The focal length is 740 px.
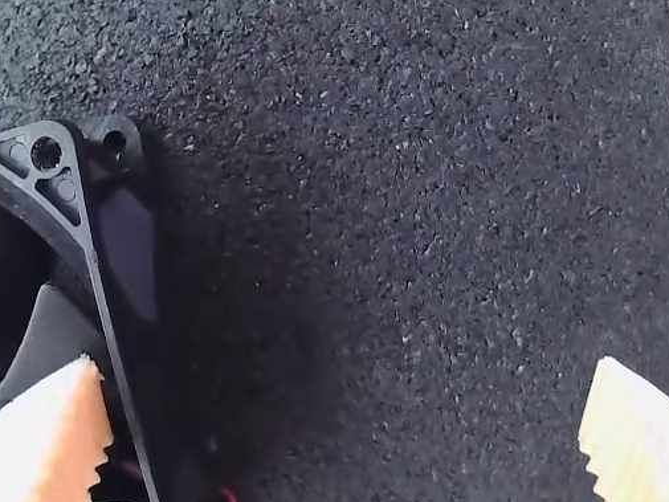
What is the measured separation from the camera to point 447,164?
0.397ft

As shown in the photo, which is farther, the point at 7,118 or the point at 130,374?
the point at 7,118

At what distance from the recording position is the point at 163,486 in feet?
0.342

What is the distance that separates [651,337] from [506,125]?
0.158 feet

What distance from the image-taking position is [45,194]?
0.094 m

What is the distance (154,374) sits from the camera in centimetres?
10.9

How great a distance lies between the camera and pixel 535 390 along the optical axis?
128 millimetres

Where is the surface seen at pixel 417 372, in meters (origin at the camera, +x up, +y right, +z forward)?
(-0.022, 0.015, 0.129)

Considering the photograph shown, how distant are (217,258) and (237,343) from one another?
1.6 centimetres

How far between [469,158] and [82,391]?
2.87 inches

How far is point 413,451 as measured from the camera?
0.132m

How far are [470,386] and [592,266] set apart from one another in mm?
31

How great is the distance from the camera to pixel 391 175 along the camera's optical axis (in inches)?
4.80

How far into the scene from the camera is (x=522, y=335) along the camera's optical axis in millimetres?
126

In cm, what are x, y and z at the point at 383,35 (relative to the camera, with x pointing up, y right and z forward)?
(3.6, 0.8, 11.7)

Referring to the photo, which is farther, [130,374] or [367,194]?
[367,194]
